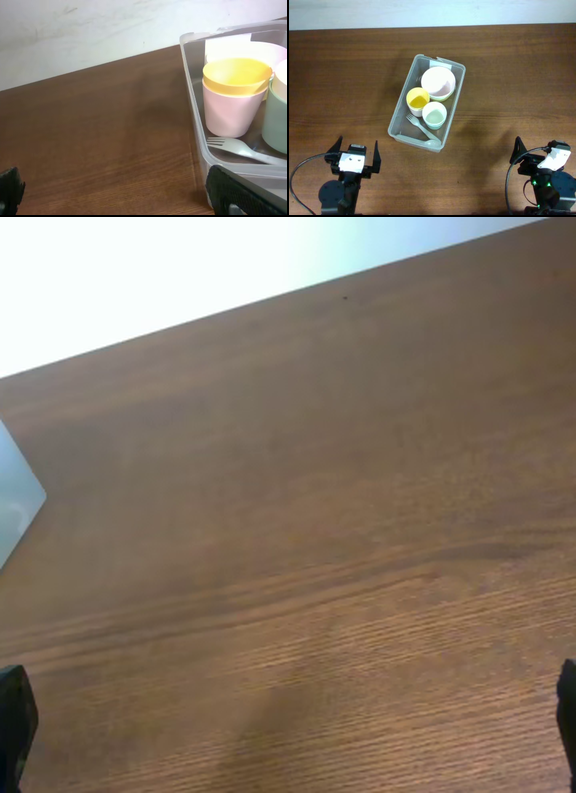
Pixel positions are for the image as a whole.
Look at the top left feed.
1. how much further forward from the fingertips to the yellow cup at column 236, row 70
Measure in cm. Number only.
19.2
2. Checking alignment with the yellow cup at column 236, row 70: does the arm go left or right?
right
